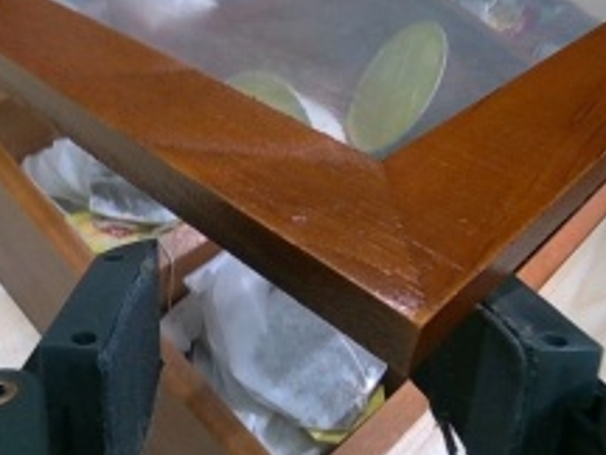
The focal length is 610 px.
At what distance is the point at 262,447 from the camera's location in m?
0.116

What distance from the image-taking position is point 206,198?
8.3 cm

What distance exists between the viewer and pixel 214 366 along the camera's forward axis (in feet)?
0.465

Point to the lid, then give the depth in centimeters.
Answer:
(321, 189), 8.4 centimeters

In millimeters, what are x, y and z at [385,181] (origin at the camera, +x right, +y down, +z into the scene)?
(11, -6, 88)

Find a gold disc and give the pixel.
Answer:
[399,85]

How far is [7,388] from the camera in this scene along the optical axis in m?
0.066

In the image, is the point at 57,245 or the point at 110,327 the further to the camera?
the point at 57,245

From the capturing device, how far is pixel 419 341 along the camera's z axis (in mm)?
70

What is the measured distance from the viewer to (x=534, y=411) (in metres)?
0.074

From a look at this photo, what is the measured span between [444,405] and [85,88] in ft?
0.247

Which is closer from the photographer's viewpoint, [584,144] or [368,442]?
[584,144]

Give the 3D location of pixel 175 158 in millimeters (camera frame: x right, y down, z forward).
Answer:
(-18, -10, 86)

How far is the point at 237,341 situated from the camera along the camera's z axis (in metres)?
0.144

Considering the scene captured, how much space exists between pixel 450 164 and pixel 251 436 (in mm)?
64

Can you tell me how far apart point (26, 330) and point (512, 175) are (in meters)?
0.138

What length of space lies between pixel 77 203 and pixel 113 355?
97 millimetres

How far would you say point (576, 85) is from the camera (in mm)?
125

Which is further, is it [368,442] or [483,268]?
[368,442]
